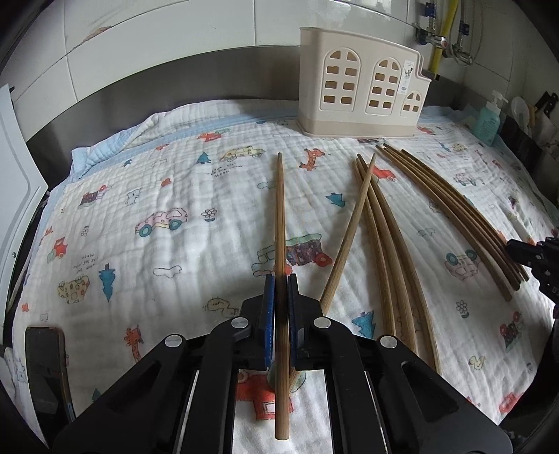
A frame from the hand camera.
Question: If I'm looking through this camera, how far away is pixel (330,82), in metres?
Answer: I'd say 0.204 m.

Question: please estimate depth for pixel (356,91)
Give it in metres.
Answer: Estimated at 0.213 m.

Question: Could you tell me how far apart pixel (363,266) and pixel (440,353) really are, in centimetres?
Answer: It's about 8.9 cm.

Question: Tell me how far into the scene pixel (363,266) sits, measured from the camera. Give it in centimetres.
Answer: Roughly 14.2 cm from the viewpoint.

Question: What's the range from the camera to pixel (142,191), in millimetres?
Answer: The depth is 192 mm.

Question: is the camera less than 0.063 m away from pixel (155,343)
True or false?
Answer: False

